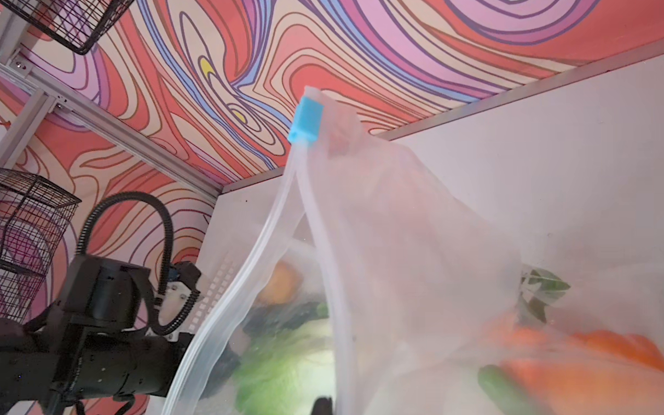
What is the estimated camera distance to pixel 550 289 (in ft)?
1.11

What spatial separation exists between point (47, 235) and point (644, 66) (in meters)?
0.88

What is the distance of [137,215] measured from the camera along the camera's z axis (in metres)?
0.80

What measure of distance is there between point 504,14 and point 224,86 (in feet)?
1.44

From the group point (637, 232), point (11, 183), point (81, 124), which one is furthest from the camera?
point (81, 124)

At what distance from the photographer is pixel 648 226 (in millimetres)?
322

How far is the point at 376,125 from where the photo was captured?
623 millimetres

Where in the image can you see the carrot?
(586, 378)

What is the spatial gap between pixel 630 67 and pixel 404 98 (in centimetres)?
27.2

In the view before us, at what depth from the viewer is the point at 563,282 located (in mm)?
344

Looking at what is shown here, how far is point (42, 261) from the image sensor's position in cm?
63.3

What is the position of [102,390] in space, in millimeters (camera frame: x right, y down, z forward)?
(-219, 163, 353)

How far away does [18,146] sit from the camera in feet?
2.13

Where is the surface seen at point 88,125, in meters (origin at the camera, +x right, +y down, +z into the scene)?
(-0.491, -0.155, 0.744)

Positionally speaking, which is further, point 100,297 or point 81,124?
point 81,124

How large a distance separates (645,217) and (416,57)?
0.31 meters

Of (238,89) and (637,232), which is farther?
(238,89)

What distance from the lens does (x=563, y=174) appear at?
1.282ft
